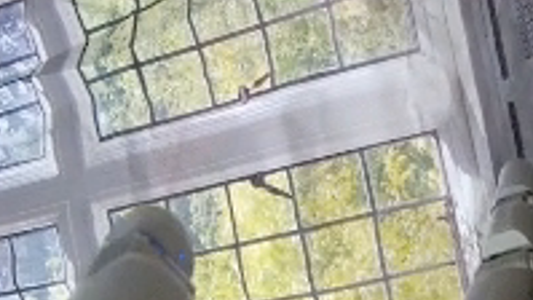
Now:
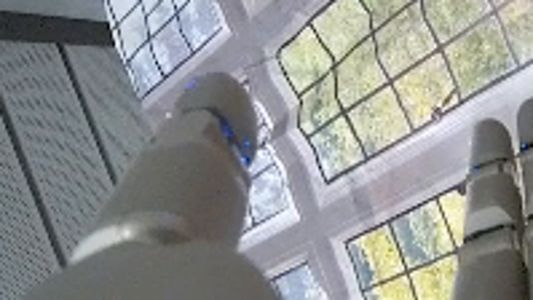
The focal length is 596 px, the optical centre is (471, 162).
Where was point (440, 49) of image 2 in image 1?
[262, 27]
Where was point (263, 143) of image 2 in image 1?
[29, 75]
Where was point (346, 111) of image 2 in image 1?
[140, 65]
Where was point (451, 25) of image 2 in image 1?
[278, 4]
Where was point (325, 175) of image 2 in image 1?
[100, 130]
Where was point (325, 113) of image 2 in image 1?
[114, 61]
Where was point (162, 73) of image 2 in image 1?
out of view
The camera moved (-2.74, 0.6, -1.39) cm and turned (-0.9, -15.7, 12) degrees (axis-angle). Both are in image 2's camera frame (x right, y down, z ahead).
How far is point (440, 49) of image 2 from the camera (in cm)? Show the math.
In image 1: (262, 27)
Lens distortion: small, but non-square pixels can throw off triangulation
Estimated depth ≈ 58.5 cm
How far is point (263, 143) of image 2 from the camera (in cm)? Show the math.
In image 1: (29, 75)
Lens distortion: small, but non-square pixels can throw off triangulation
Estimated depth ≈ 73.0 cm
